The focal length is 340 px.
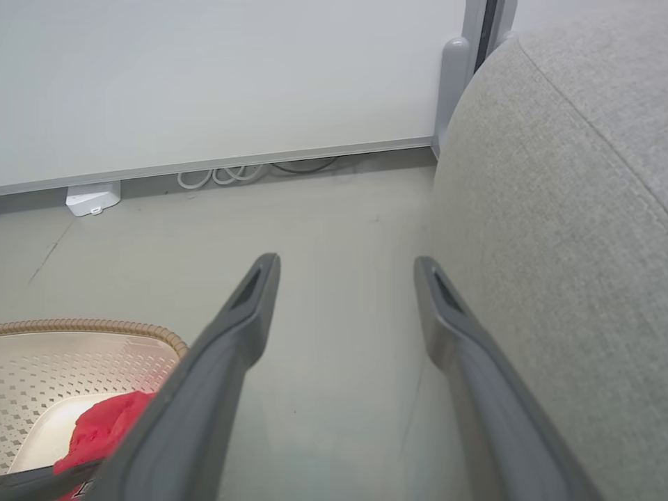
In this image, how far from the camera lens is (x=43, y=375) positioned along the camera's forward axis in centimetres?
38.4

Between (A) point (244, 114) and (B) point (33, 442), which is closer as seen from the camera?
(B) point (33, 442)

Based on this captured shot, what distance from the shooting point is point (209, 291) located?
53.3 centimetres

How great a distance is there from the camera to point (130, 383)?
395 mm

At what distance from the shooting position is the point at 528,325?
6.58 inches

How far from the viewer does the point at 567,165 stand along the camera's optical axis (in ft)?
0.523

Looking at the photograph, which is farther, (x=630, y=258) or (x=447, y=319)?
(x=630, y=258)

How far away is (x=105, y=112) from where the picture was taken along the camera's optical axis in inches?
21.59

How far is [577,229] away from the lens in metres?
0.145

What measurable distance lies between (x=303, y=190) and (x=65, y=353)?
44.4 cm

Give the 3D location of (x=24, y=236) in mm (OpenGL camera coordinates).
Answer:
(-606, 28, -667)

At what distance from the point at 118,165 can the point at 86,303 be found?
0.826ft

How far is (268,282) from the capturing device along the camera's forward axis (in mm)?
97

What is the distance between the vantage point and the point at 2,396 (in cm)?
37.2

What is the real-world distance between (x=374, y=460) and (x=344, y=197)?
17.04 inches

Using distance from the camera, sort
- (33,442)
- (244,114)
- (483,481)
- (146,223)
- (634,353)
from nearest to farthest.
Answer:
(483,481)
(634,353)
(33,442)
(244,114)
(146,223)

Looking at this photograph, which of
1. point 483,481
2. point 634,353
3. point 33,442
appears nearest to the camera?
point 483,481

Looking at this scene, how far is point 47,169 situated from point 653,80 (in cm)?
83.2

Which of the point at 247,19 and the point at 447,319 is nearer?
the point at 447,319

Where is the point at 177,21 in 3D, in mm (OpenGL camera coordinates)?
(-212, 308, -454)

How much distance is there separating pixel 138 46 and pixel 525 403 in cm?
60.6

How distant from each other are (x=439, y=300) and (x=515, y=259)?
0.400ft

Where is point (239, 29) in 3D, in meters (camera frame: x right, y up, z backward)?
(-0.130, 0.305, -0.465)
